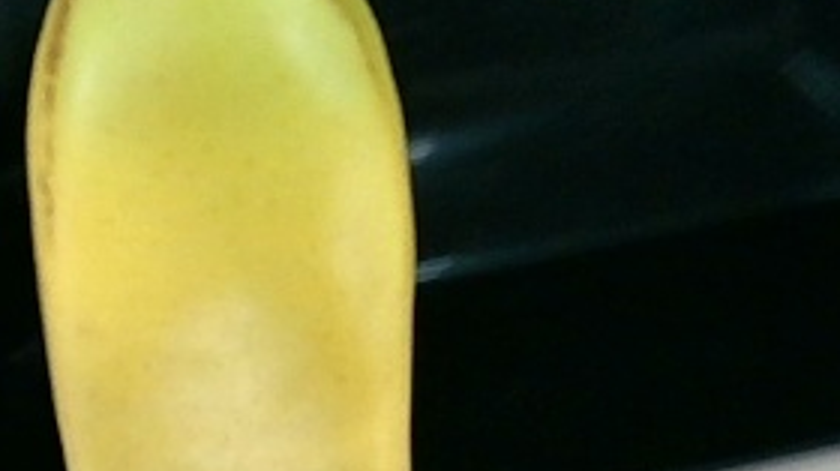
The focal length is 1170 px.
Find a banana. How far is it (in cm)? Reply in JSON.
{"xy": [217, 139], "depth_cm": 11.3}
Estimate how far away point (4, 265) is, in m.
0.355
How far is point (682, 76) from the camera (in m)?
0.351
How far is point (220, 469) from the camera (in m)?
0.131
